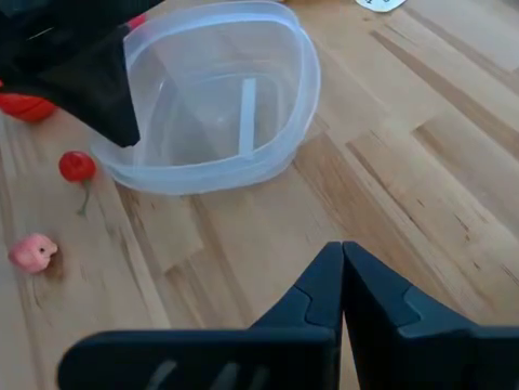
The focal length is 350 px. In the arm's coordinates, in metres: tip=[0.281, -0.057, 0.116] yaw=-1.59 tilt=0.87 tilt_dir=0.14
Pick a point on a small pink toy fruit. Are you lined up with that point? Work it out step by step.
Small pink toy fruit: at (31, 252)
Going straight down, the gripper lands at: (365, 323)
Error right in the image ≈ -0.242 m
Error up in the image ≈ 0.052 m
Image right, in the arm's axes = (cos(yaw), sin(yaw)) = (cos(-1.59), sin(-1.59)) = (-0.019, -1.000)
Image up, in the arm's axes = (-sin(yaw), cos(yaw)) = (1.000, -0.019)
Move = error right * image right + error up * image up = -0.242 * (-0.019, -1.000) + 0.052 * (1.000, -0.019) = (0.057, 0.241) m
Goal = tip + move = (0.281, -0.057) + (0.057, 0.241) = (0.338, 0.184) m
Length of the move = sqrt(0.057^2 + 0.241^2) = 0.248 m
Lined up (within 0.02 m)? 0.248 >= 0.02, so no
